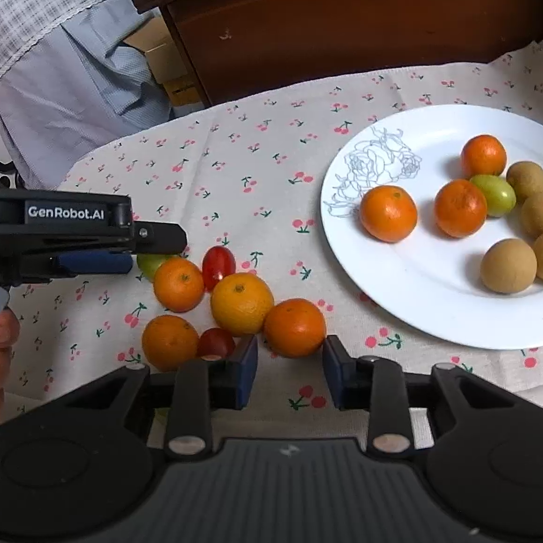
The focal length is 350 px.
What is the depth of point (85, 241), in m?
0.13
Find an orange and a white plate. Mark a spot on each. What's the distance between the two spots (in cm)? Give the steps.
Orange: at (294, 328), depth: about 15.4 cm
White plate: at (433, 284), depth: about 16.8 cm
Offset across the image: about 7.4 cm
Depth offset = 16.8 - 15.4 = 1.4 cm
Distance = sqrt(offset across the image^2 + depth offset^2) = sqrt(7.4^2 + 1.4^2) = 7.5 cm
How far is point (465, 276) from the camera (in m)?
0.17
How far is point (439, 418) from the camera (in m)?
0.07
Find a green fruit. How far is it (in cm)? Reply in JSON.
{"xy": [149, 266], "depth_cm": 21.5}
